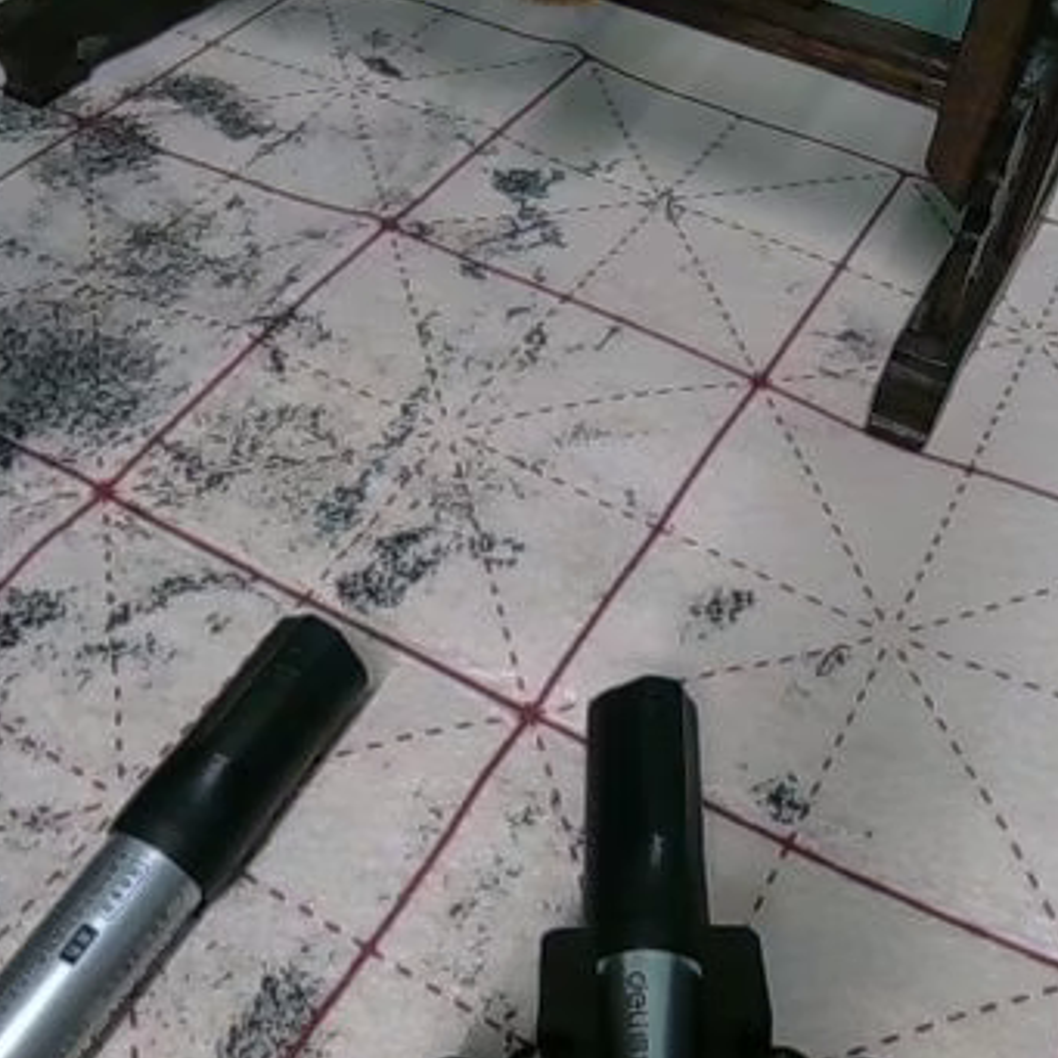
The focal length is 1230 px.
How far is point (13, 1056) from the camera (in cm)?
16.3
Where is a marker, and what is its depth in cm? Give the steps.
Location: (209, 802)
Opposite edges: (13, 962), (101, 1031)
Apparent size = √((101 − 13)² + (1031 − 962)²) = 112 px
Physical size ≈ 1.6 cm
Depth = focal length × physical size / apparent size = 1230 × 1.6 / 112 = 17.6 cm
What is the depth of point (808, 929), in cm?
19.1
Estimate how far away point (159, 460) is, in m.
0.248
